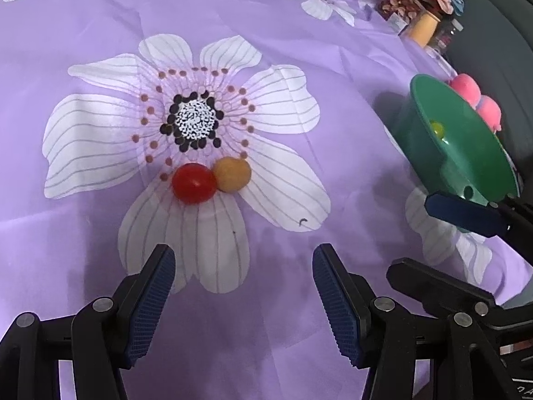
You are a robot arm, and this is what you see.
In this image, the depth of the yellow-orange fruit is roughly 19 cm.
In this image, the depth of the red tomato is roughly 18 cm.
From the look of it, the purple tablecloth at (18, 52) is 20 cm from the camera.
In this image, the depth of the pink toy is roughly 50 cm.
